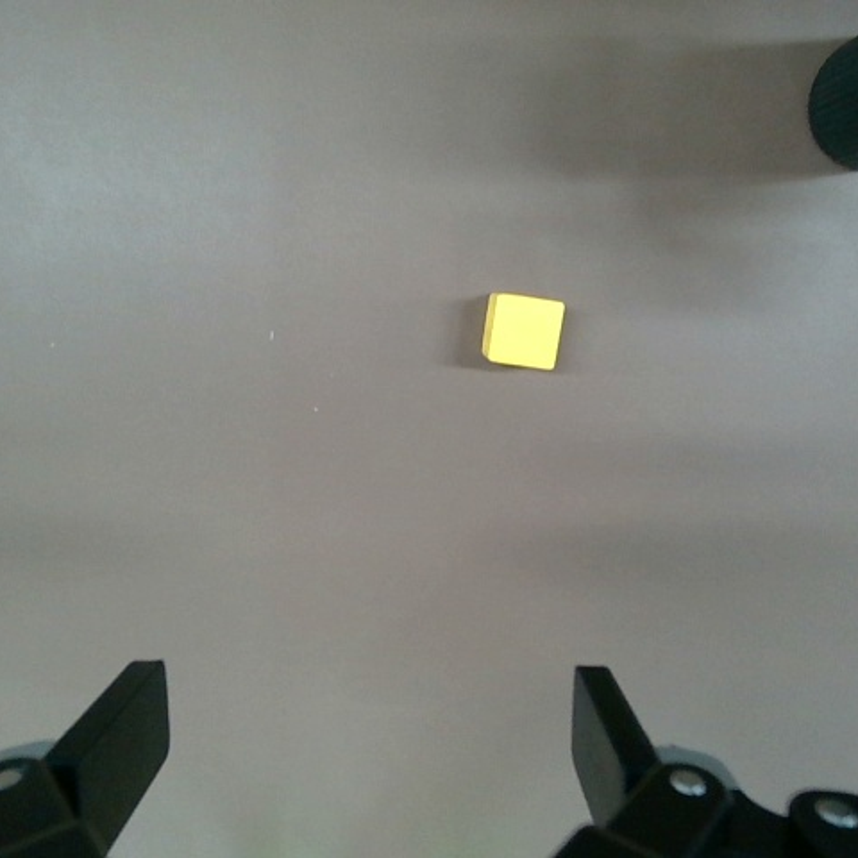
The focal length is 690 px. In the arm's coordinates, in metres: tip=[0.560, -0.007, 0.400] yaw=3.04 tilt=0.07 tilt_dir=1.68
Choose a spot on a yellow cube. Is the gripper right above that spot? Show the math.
Yellow cube: at (522, 326)
Spot straight below the gripper: (397, 415)
Error right in the image ≈ 0.092 m
Error up in the image ≈ 0.073 m
Image right, in the arm's axes = (cos(yaw), sin(yaw)) = (cos(3.04), sin(3.04)) = (-0.995, 0.101)
Image up, in the arm's axes = (-sin(yaw), cos(yaw)) = (-0.101, -0.995)
Move = error right · image right + error up · image up = 0.092 · (-0.995, 0.101) + 0.073 · (-0.101, -0.995) = (-0.099, -0.063) m
Target = tip + move = (0.560, -0.007) + (-0.099, -0.063) = (0.461, -0.070) m
Length of the move = √((-0.099)² + (-0.063)²) = 0.117 m
Lined up (within 0.02 m)? 0.117 ≥ 0.02, so no
